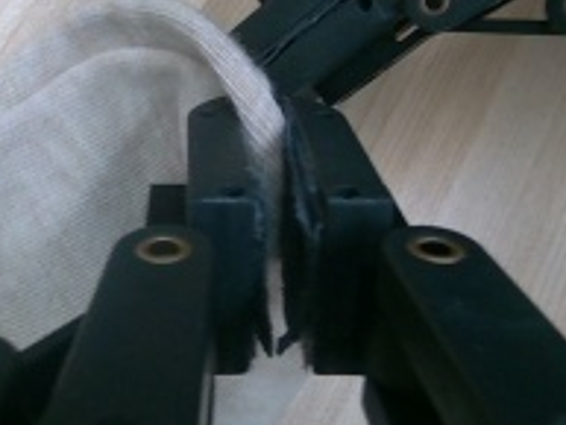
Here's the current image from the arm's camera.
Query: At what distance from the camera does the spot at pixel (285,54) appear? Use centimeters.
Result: 12.2 centimeters.
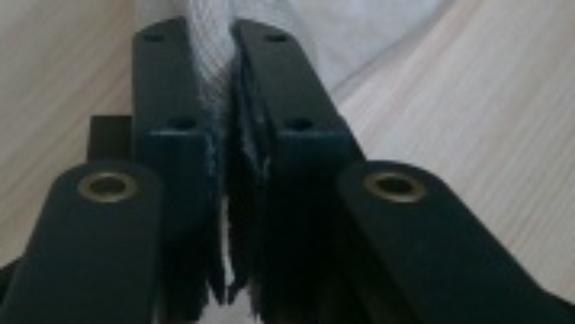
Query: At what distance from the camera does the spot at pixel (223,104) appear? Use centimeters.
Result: 9.5 centimeters.
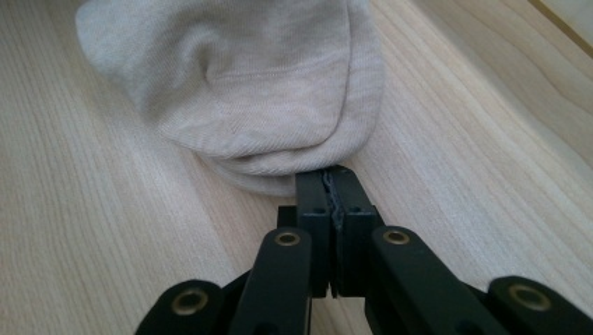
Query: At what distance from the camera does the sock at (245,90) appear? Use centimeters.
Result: 9.0 centimeters.
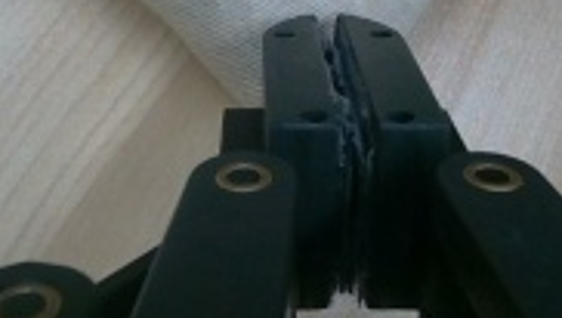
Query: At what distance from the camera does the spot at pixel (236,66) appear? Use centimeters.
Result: 10.9 centimeters.
